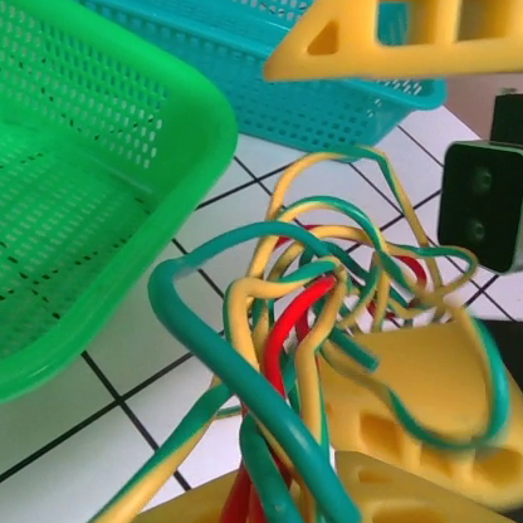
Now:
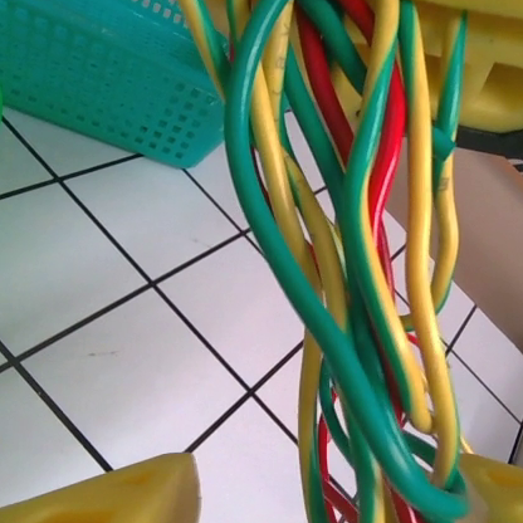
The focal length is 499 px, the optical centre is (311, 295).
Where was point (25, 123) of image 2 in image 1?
hidden
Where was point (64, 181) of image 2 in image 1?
[261, 181]
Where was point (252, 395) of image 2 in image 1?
hidden
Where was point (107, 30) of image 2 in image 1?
hidden
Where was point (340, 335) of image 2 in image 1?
moved
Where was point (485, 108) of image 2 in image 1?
moved
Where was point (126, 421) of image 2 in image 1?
hidden
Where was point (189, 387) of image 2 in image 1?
hidden
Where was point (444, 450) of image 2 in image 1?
moved
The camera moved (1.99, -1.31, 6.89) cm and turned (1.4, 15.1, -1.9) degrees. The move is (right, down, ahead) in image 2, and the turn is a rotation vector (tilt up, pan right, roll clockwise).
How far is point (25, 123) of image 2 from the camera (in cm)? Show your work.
Match in image 1: hidden, so can't triangulate
Depth by eye ≈ 35.5 cm
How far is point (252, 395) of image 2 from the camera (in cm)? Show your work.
Match in image 1: hidden, so can't triangulate
Depth by eye ≈ 33.5 cm
